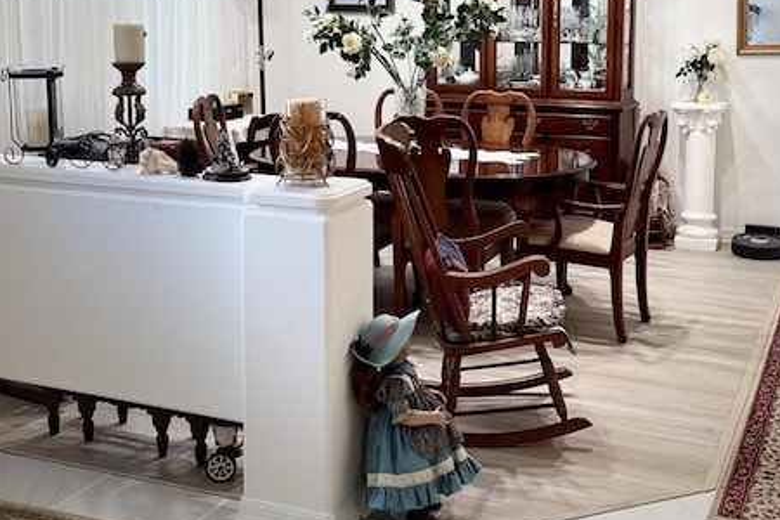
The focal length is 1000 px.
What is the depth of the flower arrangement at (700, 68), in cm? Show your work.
Endpoints: (705, 41), (705, 103)
Actual size ≈ 35.4 cm
Apparent size = 103 - 41 = 62 px
Depth = focal length × actual size / apparent size = 1000 × 35.4 / 62 = 571.0 cm
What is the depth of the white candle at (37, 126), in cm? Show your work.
Endpoints: (37, 108), (37, 150)
Actual size ≈ 13.4 cm
Apparent size = 150 - 108 = 42 px
Depth = focal length × actual size / apparent size = 1000 × 13.4 / 42 = 319.0 cm
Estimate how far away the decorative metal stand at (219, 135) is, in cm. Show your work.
Endpoints: (197, 97), (233, 182)
Actual size ≈ 27.4 cm
Apparent size = √((233 - 197)² + (182 - 97)²) = 92 px
Depth = focal length × actual size / apparent size = 1000 × 27.4 / 92 = 297.8 cm
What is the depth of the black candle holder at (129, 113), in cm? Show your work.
Endpoints: (128, 62), (130, 163)
Actual size ≈ 31.4 cm
Apparent size = √((130 - 128)² + (163 - 62)²) = 101 px
Depth = focal length × actual size / apparent size = 1000 × 31.4 / 101 = 310.9 cm
